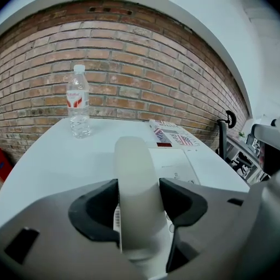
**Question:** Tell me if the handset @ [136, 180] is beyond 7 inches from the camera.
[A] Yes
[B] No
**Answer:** [B] No

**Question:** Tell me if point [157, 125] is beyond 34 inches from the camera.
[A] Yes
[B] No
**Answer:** [B] No

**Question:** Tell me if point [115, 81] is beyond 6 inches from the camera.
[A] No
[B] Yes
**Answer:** [B] Yes

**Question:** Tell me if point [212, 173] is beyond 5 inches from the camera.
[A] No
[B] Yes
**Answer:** [B] Yes

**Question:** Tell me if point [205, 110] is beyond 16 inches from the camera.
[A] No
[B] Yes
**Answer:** [B] Yes

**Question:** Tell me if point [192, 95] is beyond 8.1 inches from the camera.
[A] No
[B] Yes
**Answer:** [B] Yes

